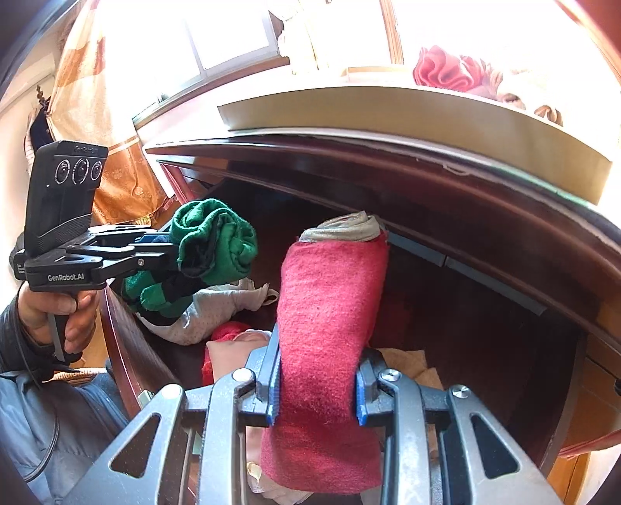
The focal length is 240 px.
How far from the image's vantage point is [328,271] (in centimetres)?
10.9

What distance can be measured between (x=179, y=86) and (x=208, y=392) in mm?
2001

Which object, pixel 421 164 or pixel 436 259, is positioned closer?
pixel 421 164

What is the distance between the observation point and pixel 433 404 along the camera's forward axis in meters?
0.063

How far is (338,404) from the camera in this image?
0.240ft

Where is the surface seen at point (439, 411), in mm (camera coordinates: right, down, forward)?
(42, 47, 60)

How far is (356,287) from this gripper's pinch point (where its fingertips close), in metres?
0.043

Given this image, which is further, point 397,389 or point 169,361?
point 169,361

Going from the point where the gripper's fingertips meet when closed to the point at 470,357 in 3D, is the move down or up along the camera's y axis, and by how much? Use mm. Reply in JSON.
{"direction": "down", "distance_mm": 47}

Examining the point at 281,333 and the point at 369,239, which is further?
the point at 369,239

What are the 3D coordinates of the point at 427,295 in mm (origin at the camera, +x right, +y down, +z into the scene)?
(119, 29, 228)

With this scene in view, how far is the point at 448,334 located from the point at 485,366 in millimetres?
51

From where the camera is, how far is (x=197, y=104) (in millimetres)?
1179

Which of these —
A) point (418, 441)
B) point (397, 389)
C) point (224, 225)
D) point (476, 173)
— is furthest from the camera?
point (224, 225)

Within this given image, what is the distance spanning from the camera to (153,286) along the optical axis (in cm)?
18.6

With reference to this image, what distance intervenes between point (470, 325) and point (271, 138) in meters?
0.252

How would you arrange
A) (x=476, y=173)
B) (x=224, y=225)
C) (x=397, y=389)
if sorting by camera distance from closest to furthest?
(x=397, y=389) < (x=476, y=173) < (x=224, y=225)

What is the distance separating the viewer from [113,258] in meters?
0.140

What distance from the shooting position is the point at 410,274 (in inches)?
9.77

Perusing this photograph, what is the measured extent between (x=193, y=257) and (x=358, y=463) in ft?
0.593

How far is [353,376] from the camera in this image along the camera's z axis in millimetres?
80

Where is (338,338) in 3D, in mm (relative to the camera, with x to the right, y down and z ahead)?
(9, 27, 87)

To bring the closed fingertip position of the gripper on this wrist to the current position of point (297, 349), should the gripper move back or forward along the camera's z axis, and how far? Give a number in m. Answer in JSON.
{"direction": "back", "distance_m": 0.043}

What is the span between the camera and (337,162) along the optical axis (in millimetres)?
140

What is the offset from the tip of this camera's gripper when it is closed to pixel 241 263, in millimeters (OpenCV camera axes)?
(-60, -40, 64)

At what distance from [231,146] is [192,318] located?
0.181 meters

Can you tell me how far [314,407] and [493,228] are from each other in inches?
4.60
